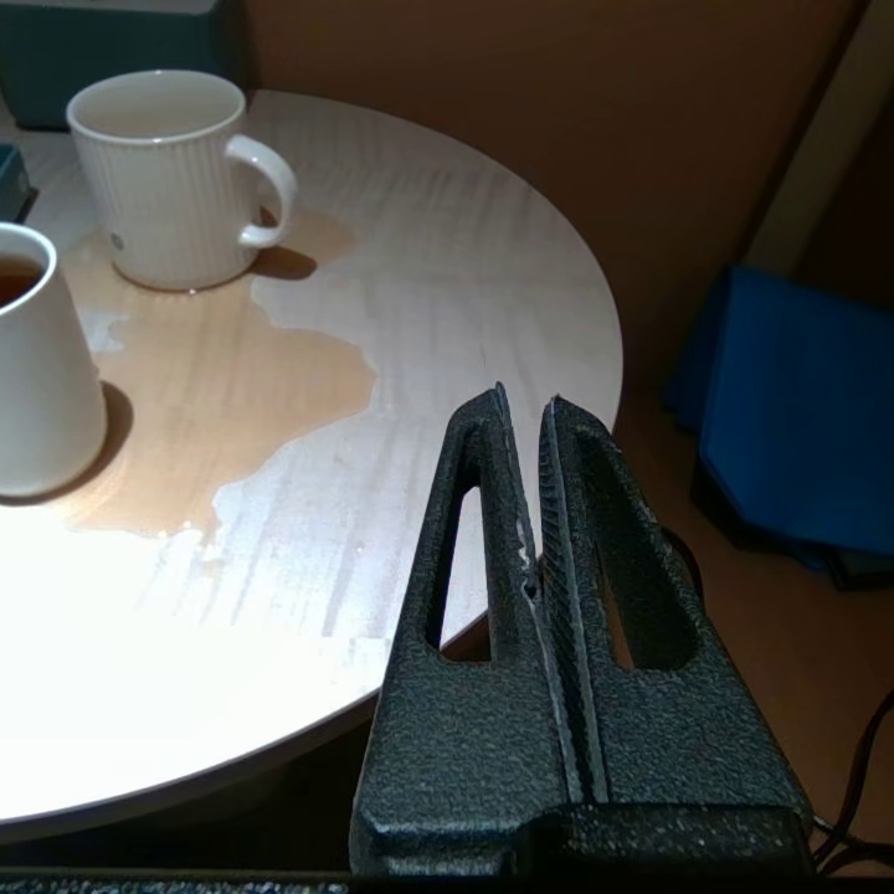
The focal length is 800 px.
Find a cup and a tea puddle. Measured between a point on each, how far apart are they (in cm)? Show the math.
Cup: at (170, 174), depth ≈ 41.4 cm
Tea puddle: at (234, 371), depth ≈ 42.2 cm
Offset in the image plane ≈ 10.6 cm
Depth offset = 42.2 - 41.4 = 0.8 cm
Total distance = √(offset in the image plane² + depth offset²) = √(10.6² + 0.8²) = 10.6 cm
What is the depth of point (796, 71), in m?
0.668
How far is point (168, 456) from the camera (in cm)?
38.0
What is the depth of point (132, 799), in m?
0.268
